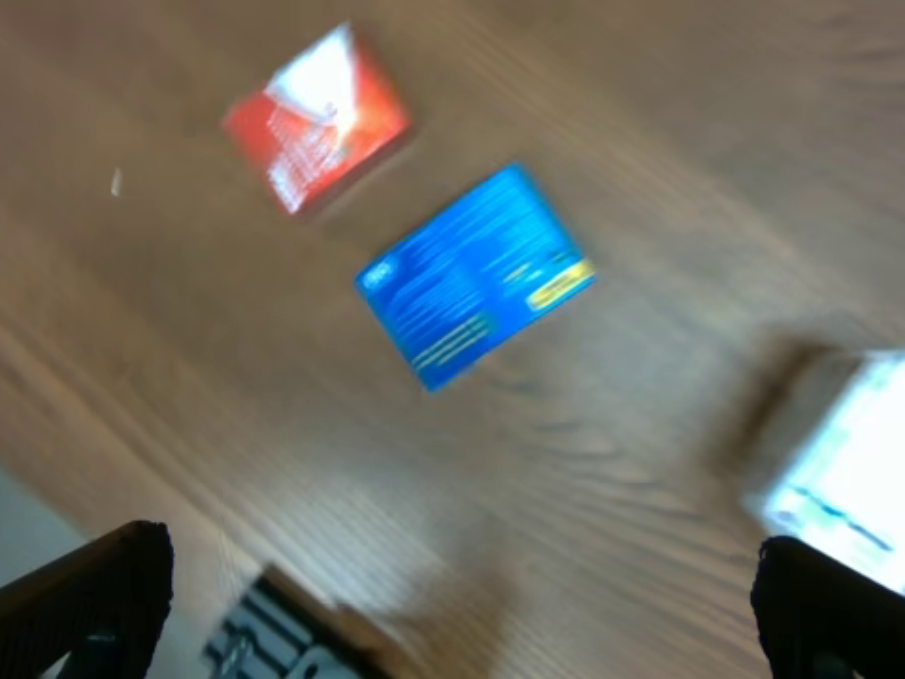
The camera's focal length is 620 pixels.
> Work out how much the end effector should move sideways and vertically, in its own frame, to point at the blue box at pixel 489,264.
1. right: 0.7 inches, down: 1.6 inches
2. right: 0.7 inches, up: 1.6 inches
1
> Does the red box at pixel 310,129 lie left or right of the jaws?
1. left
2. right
1
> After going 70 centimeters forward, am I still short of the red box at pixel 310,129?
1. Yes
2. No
2
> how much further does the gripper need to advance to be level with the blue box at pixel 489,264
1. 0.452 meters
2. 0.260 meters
2
